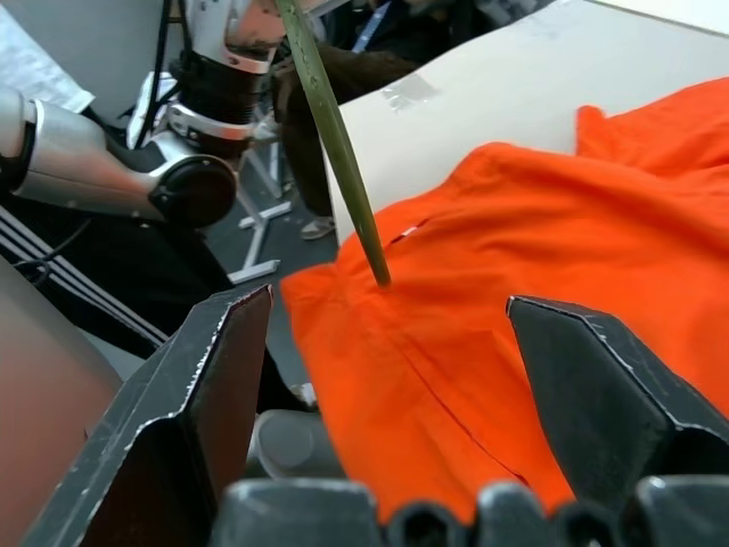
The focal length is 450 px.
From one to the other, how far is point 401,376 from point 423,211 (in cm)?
15.7

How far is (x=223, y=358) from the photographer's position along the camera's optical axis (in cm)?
6.9

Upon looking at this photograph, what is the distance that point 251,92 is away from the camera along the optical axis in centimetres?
32.7

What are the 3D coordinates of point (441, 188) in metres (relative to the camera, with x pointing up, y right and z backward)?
(0.073, 0.072, -0.393)

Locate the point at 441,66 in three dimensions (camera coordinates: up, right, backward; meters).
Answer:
(0.285, 0.114, -0.618)

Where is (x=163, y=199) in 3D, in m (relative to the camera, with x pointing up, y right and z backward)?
(0.054, -0.146, -0.334)

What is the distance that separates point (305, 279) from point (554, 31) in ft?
1.537

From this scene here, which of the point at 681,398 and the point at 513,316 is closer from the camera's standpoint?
the point at 681,398

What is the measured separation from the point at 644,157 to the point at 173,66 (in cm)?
34.0

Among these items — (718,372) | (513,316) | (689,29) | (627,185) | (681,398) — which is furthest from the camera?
(689,29)

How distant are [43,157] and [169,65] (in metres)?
0.109

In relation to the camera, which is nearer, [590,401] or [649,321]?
[590,401]

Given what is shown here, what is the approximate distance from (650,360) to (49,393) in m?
0.236

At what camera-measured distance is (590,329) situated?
73 mm

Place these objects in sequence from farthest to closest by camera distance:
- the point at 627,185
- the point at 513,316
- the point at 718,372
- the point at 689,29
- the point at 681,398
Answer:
the point at 689,29
the point at 627,185
the point at 718,372
the point at 513,316
the point at 681,398

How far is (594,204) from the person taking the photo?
0.297 metres

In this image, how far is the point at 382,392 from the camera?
26.7cm

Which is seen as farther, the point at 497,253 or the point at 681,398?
the point at 497,253

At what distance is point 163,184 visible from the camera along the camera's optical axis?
0.330 meters

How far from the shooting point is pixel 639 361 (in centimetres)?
6.6

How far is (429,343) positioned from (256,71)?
22.4 cm

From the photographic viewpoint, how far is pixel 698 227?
245 mm

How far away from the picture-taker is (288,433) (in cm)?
39.8
